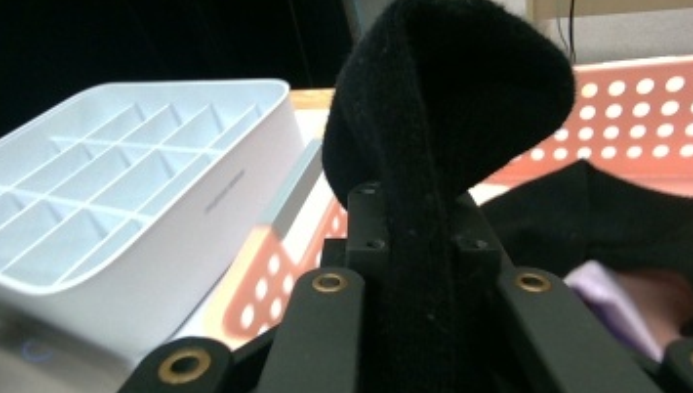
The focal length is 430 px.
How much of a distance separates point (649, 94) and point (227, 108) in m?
0.356

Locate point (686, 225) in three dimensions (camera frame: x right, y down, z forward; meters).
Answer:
(0.172, 0.015, 0.203)

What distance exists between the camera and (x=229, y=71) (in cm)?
154.8

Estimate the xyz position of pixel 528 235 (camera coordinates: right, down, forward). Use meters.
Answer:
(0.095, 0.020, 0.215)

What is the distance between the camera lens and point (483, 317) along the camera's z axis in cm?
7.6

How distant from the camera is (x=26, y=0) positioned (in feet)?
3.480

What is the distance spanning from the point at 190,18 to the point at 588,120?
4.686 ft

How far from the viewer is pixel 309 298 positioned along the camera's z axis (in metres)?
0.069

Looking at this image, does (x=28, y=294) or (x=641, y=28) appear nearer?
(x=28, y=294)

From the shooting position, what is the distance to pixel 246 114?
15.76 inches

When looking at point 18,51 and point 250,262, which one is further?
point 18,51

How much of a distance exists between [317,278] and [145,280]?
22.0 centimetres

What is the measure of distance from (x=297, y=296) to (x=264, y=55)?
1546 mm

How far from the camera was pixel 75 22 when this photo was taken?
1162 millimetres

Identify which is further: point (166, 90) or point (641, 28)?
point (641, 28)

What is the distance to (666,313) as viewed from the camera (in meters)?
0.196

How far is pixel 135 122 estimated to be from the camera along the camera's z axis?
49.9 centimetres
